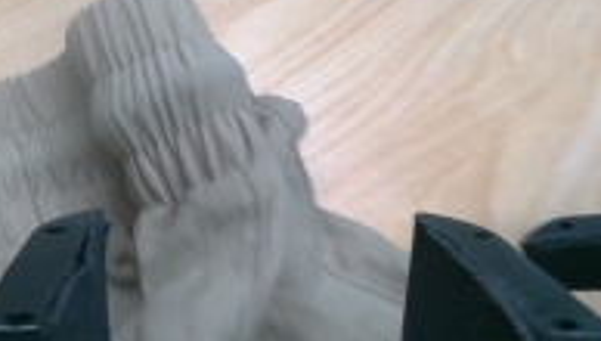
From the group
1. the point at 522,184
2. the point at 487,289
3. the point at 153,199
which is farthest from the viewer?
the point at 522,184

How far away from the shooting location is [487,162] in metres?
0.253

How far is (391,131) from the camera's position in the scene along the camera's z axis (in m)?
0.249

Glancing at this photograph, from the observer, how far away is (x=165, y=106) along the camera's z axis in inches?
7.58

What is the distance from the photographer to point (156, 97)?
192 mm

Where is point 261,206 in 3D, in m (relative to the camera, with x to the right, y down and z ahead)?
(-0.011, 0.010, 0.188)

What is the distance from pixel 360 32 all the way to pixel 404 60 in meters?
0.020

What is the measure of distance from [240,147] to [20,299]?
12.1 cm

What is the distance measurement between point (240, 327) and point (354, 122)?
3.95 inches

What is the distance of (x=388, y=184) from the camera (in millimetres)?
235

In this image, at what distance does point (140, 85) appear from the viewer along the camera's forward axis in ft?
0.633

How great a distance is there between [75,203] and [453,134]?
138mm

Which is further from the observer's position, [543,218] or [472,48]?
[472,48]

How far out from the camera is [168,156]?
0.191 metres

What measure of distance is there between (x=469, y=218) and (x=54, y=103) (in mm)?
142

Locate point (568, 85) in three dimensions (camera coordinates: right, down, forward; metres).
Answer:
(0.104, -0.033, 0.291)

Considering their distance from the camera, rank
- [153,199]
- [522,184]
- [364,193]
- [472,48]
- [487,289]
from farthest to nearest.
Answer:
[472,48] > [522,184] > [364,193] > [153,199] > [487,289]

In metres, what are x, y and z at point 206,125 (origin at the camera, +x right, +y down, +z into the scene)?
(-0.028, -0.013, 0.194)

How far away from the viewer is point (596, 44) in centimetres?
31.1

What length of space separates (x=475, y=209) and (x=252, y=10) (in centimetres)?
11.1

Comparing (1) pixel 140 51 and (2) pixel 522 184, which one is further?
(2) pixel 522 184

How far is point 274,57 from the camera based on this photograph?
0.834 feet

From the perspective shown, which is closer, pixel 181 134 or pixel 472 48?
pixel 181 134
